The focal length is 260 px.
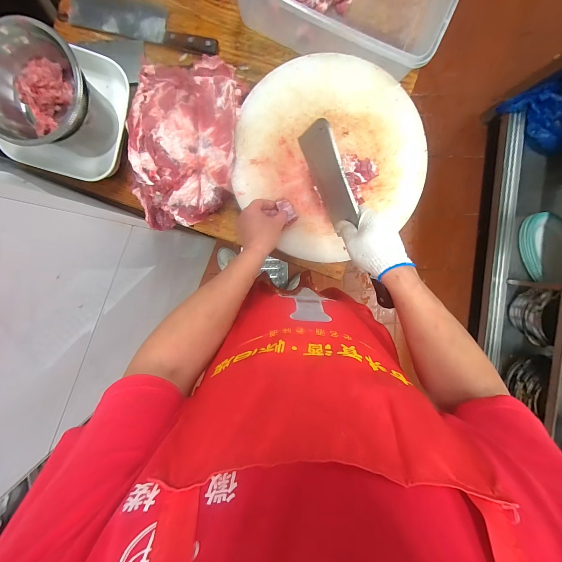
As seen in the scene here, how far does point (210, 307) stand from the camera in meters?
0.387

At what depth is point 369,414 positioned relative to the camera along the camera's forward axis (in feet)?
0.741

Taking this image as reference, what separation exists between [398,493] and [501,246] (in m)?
1.525

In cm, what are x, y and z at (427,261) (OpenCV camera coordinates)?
(94.5, -12.7, 170.1)

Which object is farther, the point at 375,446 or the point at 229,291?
the point at 229,291

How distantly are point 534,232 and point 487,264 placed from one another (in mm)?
221

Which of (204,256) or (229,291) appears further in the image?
(204,256)

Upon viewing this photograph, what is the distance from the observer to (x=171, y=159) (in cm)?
48.3

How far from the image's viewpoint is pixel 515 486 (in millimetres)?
195

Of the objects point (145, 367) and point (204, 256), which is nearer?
point (145, 367)

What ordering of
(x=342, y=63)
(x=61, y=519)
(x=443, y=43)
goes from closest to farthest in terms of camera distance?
1. (x=61, y=519)
2. (x=342, y=63)
3. (x=443, y=43)

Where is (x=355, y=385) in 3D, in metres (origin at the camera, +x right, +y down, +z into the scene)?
(0.072, 0.101, 0.257)

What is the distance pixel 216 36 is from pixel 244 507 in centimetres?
86.1

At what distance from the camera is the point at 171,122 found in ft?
1.557

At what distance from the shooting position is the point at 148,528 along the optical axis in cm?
16.5

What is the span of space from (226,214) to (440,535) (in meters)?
0.609

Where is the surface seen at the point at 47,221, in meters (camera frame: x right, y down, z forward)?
(-0.302, -0.077, 0.342)

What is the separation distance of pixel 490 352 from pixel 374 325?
1.268 meters

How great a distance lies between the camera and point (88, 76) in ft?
1.822

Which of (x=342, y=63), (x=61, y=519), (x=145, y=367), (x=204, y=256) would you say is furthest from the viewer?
(x=204, y=256)

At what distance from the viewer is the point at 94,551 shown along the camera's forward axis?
0.159 meters

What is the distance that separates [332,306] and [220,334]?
0.591ft

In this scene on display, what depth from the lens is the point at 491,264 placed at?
132.8 cm
